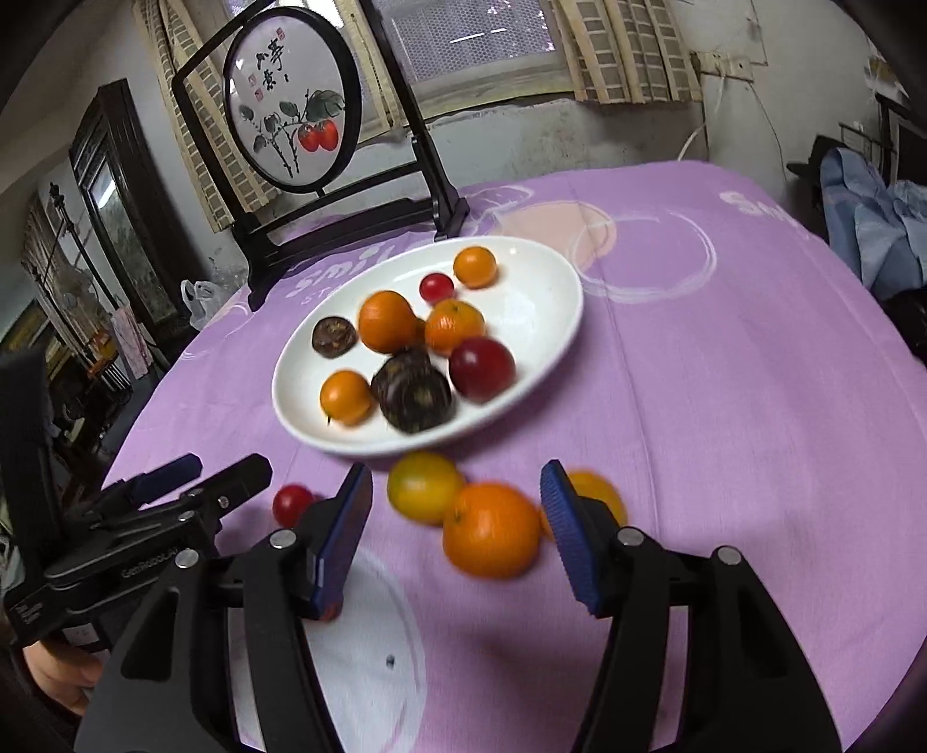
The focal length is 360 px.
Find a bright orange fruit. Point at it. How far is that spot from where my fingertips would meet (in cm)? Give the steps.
Where the fingertips would meet: pixel (462, 476), depth ~ 12.9 cm
Bright orange fruit: pixel (452, 322), depth ~ 24.2 cm
Forward = object depth - fingertip depth = 24.2 - 12.9 = 11.3 cm
Right of the fingertips ~ -0.6 cm
Down from the fingertips ~ -7.5 cm
Distance = sqrt(forward**2 + right**2 + down**2) = sqrt(11.3**2 + (-0.6)**2 + (-7.5)**2) = 13.6 cm
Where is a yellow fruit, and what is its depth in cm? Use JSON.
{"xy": [423, 485], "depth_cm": 16.6}
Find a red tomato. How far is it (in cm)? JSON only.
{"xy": [294, 497], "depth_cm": 19.0}
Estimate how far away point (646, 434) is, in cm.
17.5
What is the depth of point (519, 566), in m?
0.133
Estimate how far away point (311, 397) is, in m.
0.272
